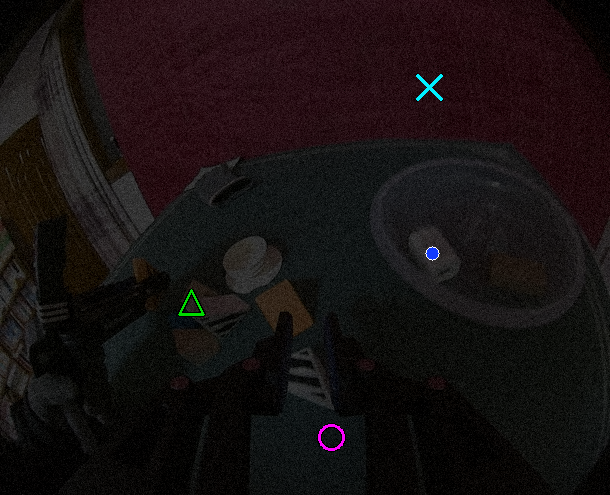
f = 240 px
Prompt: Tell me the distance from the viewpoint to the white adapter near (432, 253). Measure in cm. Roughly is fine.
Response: approximately 16 cm

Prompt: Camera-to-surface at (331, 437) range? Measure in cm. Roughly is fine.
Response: approximately 11 cm

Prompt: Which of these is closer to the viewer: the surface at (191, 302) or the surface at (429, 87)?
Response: the surface at (191, 302)

